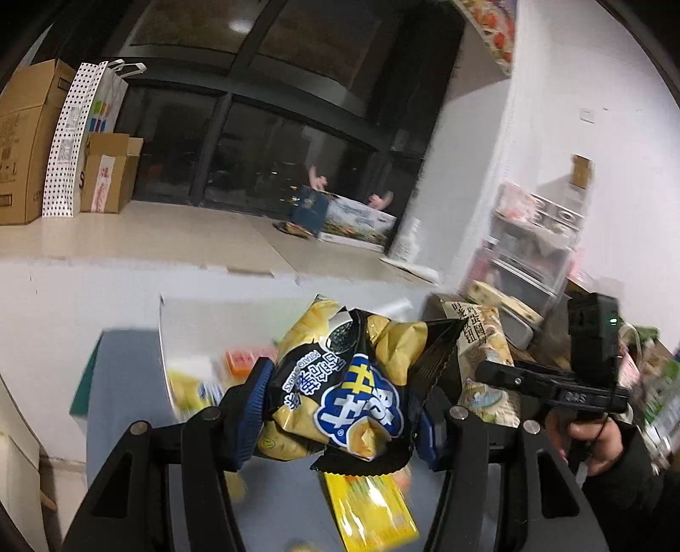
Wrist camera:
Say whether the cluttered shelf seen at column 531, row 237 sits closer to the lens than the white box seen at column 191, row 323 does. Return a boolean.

False

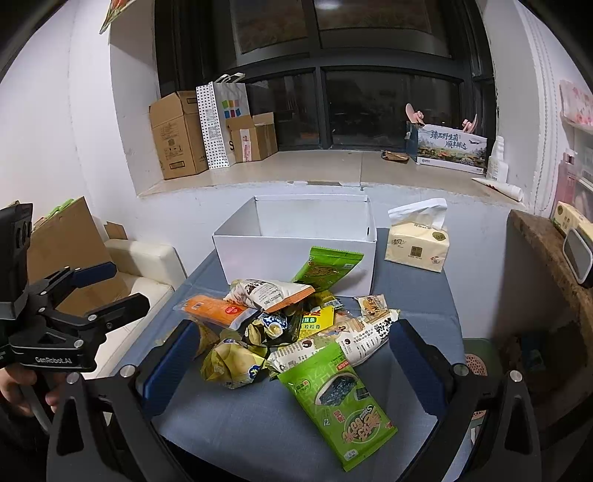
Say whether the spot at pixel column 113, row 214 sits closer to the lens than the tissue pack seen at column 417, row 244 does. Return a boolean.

False

